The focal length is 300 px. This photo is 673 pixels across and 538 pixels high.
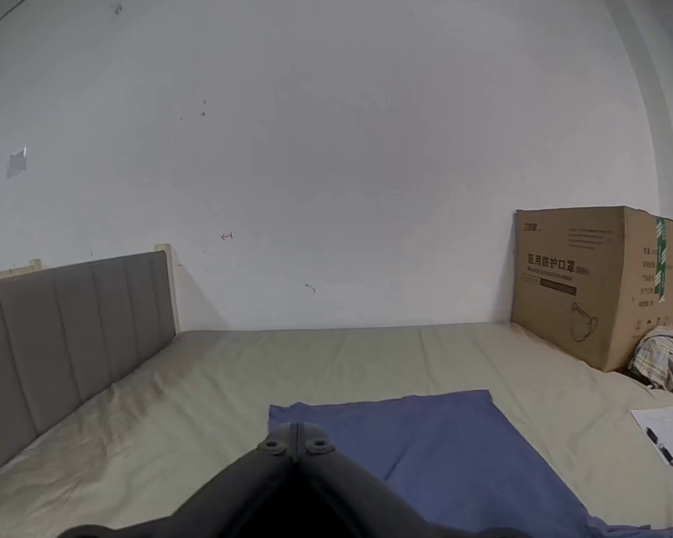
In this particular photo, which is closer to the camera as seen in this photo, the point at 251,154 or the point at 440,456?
the point at 440,456

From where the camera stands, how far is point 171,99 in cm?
109.8

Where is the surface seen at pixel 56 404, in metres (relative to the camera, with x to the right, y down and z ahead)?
(-0.640, 0.306, 0.443)

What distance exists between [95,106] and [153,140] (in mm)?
478

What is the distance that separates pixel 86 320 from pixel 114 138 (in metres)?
0.996

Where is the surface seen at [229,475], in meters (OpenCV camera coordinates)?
(-0.028, 0.056, 0.066)

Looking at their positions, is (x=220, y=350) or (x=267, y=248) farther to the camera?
(x=267, y=248)

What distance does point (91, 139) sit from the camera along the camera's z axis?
3.569ft

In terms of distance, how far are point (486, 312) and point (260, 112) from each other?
1.300 metres

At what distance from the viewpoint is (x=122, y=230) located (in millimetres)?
1153

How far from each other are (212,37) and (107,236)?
1.073m

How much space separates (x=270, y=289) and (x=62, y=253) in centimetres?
115.8

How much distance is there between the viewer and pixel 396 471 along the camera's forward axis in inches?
16.44

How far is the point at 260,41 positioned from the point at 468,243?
1269 millimetres

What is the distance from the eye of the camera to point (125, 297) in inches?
31.45

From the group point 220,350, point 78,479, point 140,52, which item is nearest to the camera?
point 78,479

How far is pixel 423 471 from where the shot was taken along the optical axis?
0.412m

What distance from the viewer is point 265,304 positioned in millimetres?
1223

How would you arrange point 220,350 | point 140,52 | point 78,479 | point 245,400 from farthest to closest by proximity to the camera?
point 140,52, point 220,350, point 245,400, point 78,479

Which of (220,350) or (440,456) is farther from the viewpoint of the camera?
(220,350)

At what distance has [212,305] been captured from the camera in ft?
3.978

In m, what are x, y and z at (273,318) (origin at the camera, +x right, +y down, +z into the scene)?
(-0.260, 0.206, 1.231)

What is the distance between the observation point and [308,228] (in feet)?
3.936
